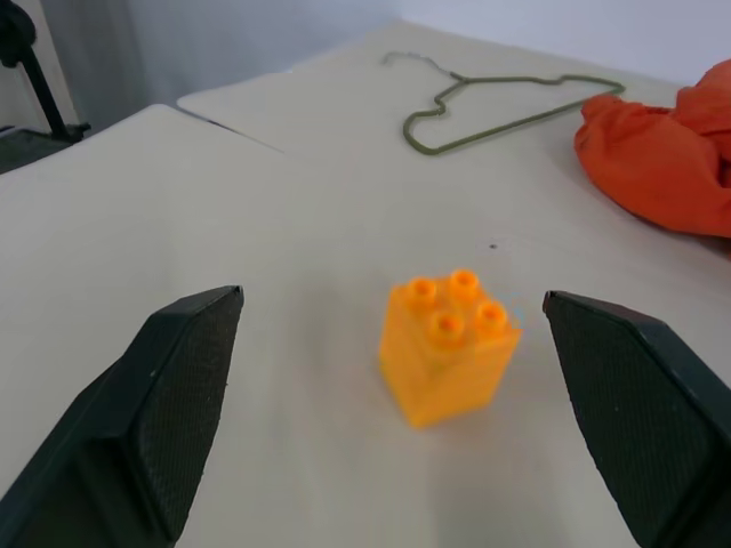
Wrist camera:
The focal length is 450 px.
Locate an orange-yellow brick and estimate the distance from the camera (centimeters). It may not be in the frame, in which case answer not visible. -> (x=447, y=346), 13.6 cm
